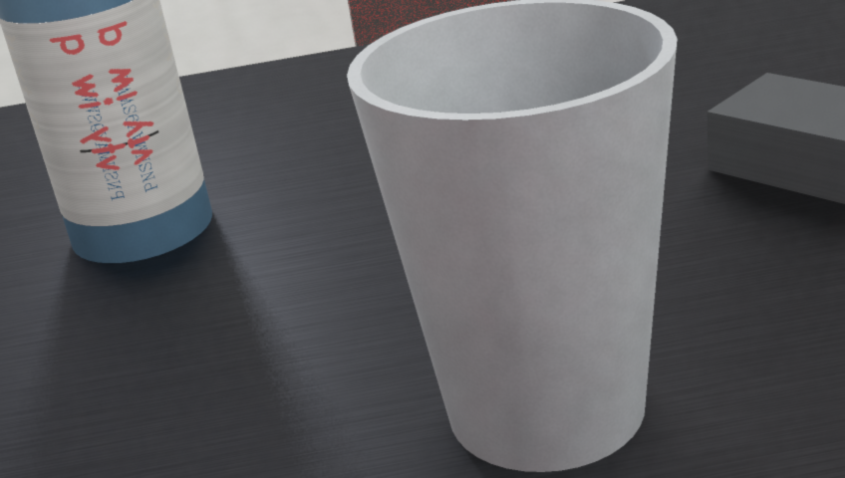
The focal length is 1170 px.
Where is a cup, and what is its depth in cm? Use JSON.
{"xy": [527, 213], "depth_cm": 24.2}
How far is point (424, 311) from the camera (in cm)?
27.6
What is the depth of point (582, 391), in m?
0.272
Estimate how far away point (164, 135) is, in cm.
40.1
